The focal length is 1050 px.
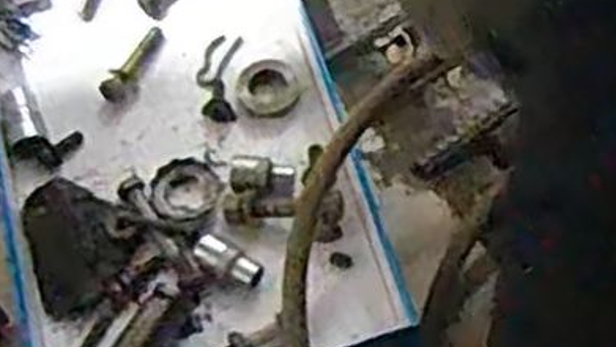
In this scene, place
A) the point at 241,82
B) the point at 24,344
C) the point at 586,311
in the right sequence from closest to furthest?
the point at 586,311 < the point at 24,344 < the point at 241,82

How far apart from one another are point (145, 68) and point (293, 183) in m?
0.136

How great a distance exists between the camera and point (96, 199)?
654 millimetres

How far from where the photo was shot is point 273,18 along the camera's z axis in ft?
2.377

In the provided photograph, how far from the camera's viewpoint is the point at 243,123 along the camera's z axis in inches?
26.74

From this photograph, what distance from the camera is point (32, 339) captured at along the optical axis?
61.1 cm

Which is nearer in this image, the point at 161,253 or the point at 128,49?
the point at 161,253

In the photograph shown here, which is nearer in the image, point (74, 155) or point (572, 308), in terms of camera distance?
point (572, 308)

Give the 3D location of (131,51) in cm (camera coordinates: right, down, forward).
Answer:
(-11.6, -8.0, 70.7)

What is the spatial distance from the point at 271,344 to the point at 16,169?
0.658ft

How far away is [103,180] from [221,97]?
0.094 metres

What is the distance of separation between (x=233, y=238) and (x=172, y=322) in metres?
0.061

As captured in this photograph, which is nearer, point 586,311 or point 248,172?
point 586,311

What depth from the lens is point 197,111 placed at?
687 mm

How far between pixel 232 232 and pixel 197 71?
0.422 ft

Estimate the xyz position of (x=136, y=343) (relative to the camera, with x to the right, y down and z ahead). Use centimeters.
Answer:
(-9.7, 9.6, 60.3)

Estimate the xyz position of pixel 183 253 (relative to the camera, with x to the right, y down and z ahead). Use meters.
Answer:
(-0.073, 0.047, 0.627)

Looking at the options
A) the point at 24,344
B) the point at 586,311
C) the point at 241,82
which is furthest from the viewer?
the point at 241,82

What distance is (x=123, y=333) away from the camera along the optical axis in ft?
1.990

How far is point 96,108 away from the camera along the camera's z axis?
68.7 centimetres

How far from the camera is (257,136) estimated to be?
26.48 inches

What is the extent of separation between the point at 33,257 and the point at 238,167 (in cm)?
13.3

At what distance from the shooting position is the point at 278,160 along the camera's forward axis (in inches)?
25.90
